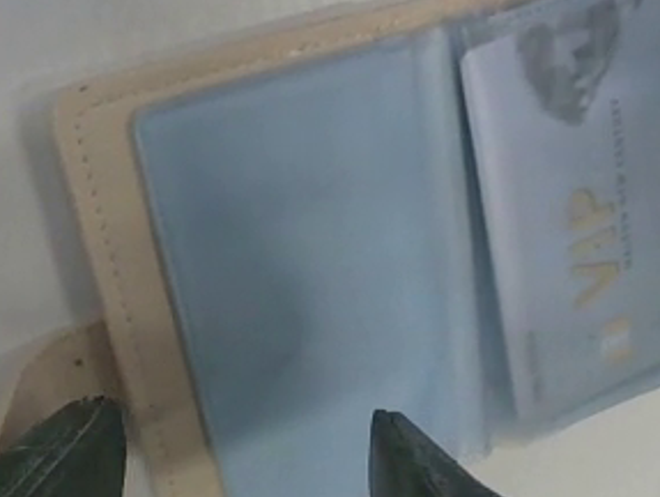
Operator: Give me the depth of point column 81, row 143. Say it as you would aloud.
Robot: fifteen centimetres
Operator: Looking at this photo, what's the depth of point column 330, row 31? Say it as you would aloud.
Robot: sixteen centimetres
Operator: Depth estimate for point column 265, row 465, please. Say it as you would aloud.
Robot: eighteen centimetres
